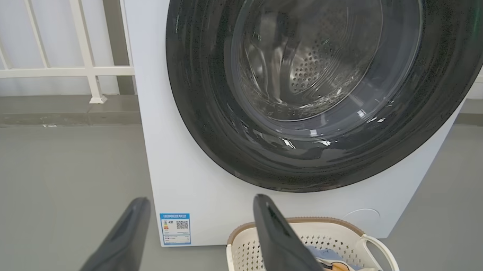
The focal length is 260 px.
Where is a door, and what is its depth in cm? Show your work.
Pixel: (199, 105)
Edge pixels: (170, 82), (473, 82)
Size in the image = 473 - 170 = 303 px
Physical size ≈ 47.1 cm
Depth = focal length * physical size / size in the image = 260 * 47.1 / 303 = 40.4 cm
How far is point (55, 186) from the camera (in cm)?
84.4
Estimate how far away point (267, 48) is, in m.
0.437
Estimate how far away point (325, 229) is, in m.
0.564
